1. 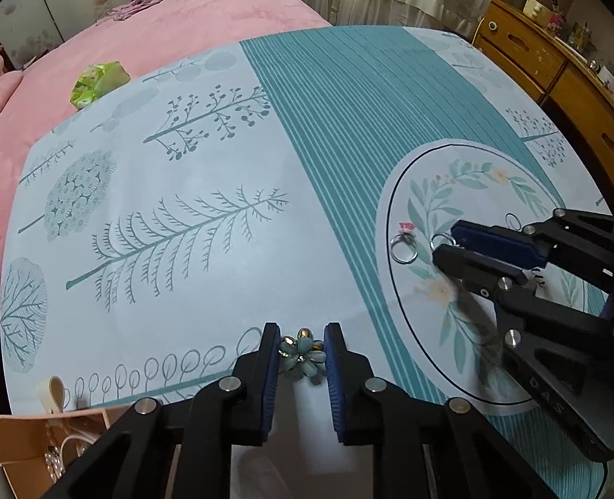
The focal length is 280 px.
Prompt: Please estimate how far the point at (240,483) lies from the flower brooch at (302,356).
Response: around 77 millimeters

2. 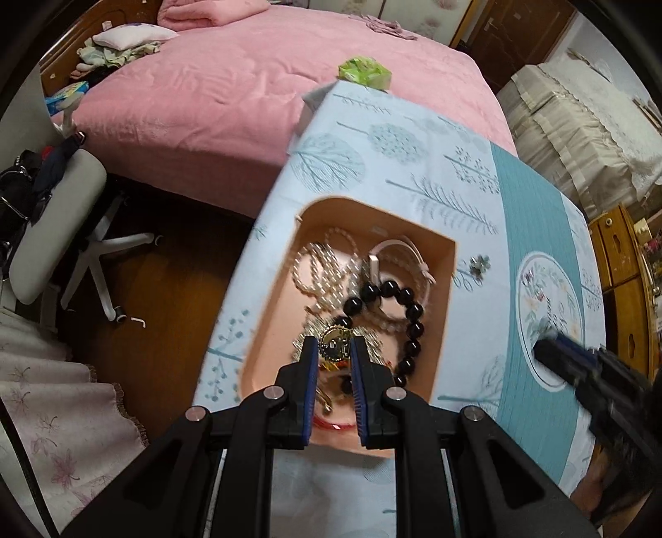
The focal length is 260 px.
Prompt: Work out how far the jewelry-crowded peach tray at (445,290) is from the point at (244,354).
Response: around 167 millimeters

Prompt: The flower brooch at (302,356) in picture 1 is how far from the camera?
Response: around 123 millimeters

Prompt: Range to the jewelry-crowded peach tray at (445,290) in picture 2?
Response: around 190 millimeters

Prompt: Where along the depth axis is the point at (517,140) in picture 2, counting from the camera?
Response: around 1136 millimeters

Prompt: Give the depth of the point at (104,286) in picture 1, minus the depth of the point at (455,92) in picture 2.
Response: -535 millimeters

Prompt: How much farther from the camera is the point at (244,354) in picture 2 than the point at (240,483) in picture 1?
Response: 87 millimeters

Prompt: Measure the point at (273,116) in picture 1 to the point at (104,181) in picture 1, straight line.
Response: around 141 millimeters

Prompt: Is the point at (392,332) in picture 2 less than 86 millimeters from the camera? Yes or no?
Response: no

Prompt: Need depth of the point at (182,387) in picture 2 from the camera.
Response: around 715 millimeters

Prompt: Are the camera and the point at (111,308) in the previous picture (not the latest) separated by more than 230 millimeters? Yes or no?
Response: no

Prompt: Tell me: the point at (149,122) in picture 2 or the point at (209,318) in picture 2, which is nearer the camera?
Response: the point at (149,122) in picture 2

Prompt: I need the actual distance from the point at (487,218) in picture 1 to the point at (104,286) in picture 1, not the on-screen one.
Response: around 254 millimeters

